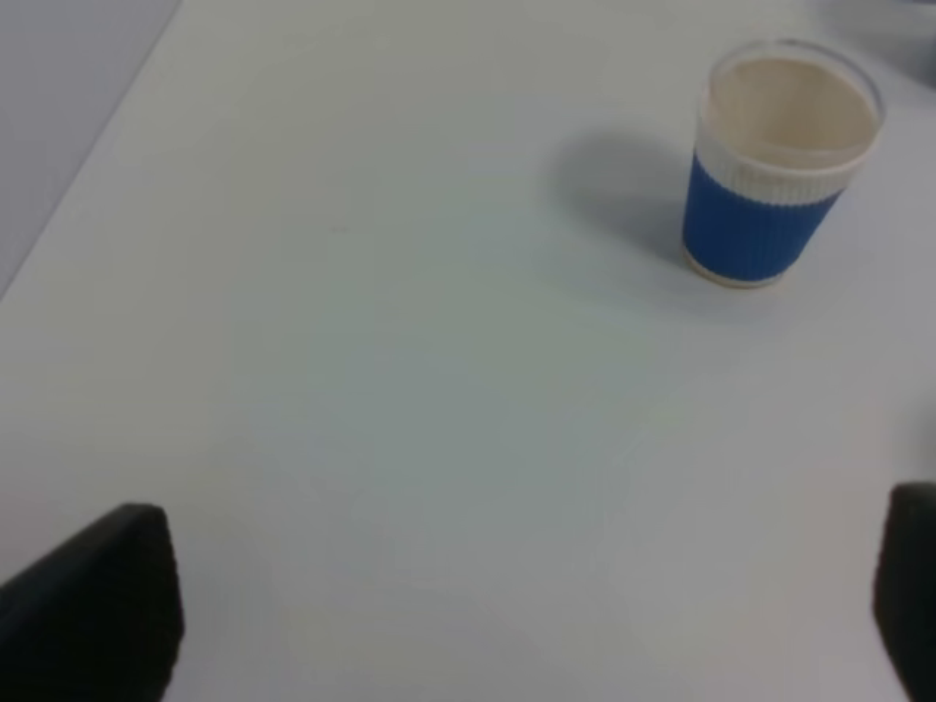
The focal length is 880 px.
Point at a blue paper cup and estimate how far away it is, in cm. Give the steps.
Location: (775, 176)
Edge pixels: (749, 286), (809, 43)
Apparent span = sqrt((809 - 749)**2 + (286 - 43)**2) = 250 px
Real span ~ 10.7 cm
Depth = focal length * real span / apparent span = 880 * 10.7 / 250 = 37.7 cm
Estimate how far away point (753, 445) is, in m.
0.381
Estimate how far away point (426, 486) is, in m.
0.366
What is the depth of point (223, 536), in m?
0.349
